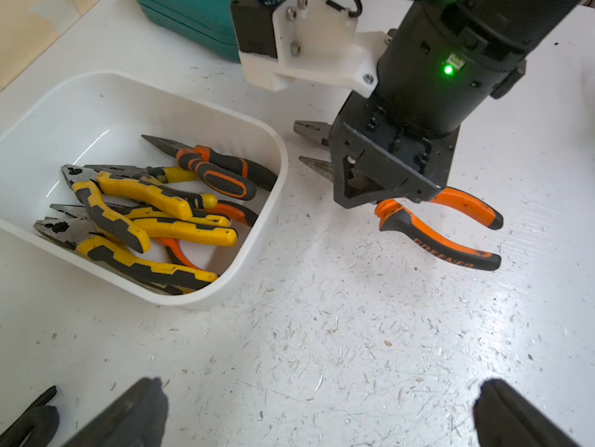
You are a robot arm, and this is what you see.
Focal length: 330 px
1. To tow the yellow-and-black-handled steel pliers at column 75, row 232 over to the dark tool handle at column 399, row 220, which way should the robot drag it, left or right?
Right.
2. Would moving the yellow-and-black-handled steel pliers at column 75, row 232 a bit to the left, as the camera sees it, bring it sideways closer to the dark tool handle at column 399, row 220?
No.
